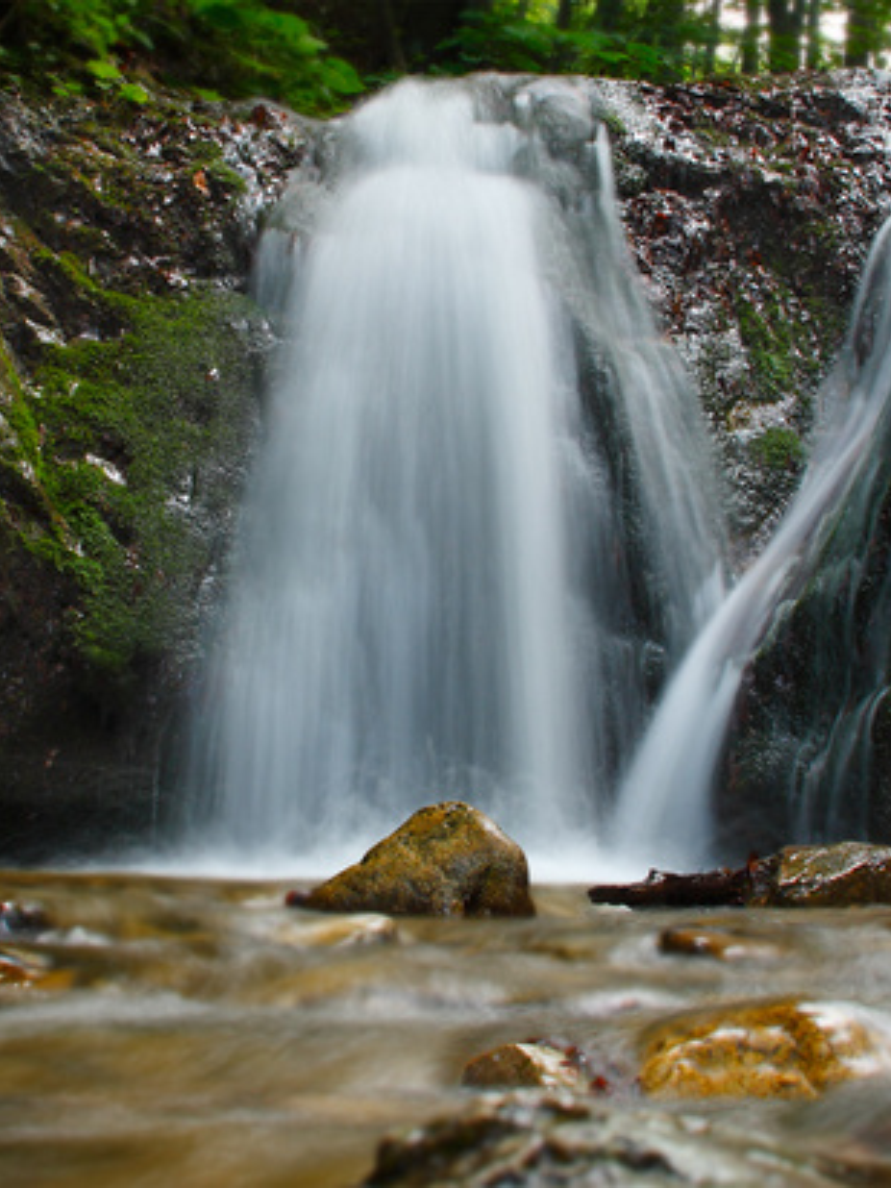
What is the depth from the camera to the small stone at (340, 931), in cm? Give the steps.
Opposite edges: (281, 934), (399, 927)
Physical span parallel to the image plane ~ 35.3 cm
Span in pixels = sqrt((399 - 281)**2 + (934 - 927)**2) = 118 px
Focal length ~ 1180 px
Depth = focal length * physical span / span in pixels = 1180 * 35.3 / 118 = 353.0 cm
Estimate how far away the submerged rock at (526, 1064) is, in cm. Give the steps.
Opposite edges: (460, 1073), (591, 1079)
Physical span parallel to the image plane ~ 24.9 cm
Span in pixels = sqrt((591 - 460)**2 + (1079 - 1073)**2) = 131 px
Depth = focal length * physical span / span in pixels = 1180 * 24.9 / 131 = 224.3 cm
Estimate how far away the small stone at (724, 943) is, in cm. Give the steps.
Opposite edges: (657, 939), (777, 949)
Physical span parallel to the image plane ~ 33.0 cm
Span in pixels = sqrt((777 - 657)**2 + (949 - 939)**2) = 120 px
Depth = focal length * physical span / span in pixels = 1180 * 33.0 / 120 = 324.5 cm
